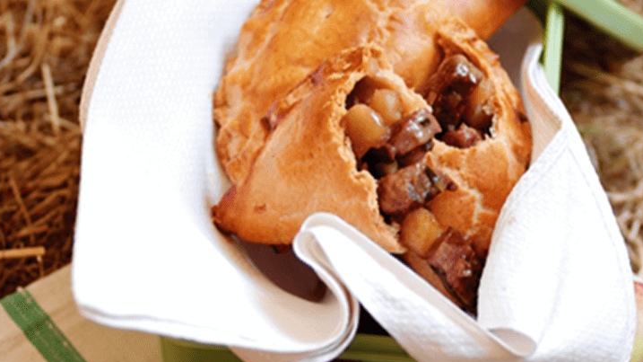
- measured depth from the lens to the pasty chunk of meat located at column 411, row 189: 20 in.
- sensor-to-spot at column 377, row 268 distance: 19 in.
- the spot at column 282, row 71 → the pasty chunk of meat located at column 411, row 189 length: 4 in.
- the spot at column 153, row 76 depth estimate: 21 in.
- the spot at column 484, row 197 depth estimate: 21 in.
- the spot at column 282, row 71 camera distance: 22 in.
